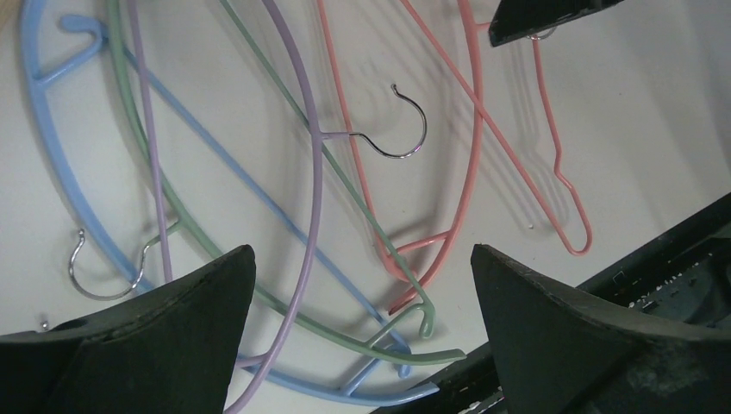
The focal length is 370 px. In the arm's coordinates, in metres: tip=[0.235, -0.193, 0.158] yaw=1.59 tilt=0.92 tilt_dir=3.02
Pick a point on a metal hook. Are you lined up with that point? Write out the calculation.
Metal hook: pixel (402, 97)
Where the gripper would land if lowered vertically: (330, 236)
Offset right in the picture ≈ 0.054 m
Offset up in the picture ≈ 0.109 m
Picture right, in the arm's axes = (cos(yaw), sin(yaw)) = (cos(1.59), sin(1.59)) = (-0.019, 1.000)
Picture up, in the arm's axes = (-sin(yaw), cos(yaw)) = (-1.000, -0.019)
Move = offset right × picture right + offset up × picture up = 0.054 × (-0.019, 1.000) + 0.109 × (-1.000, -0.019) = (-0.110, 0.052) m
New position = tip + move = (0.235, -0.193) + (-0.110, 0.052) = (0.125, -0.141) m
Distance to move = √((-0.110)² + 0.052²) = 0.122 m
Lined up (within 0.02 m)? 0.122 ≥ 0.02, so no
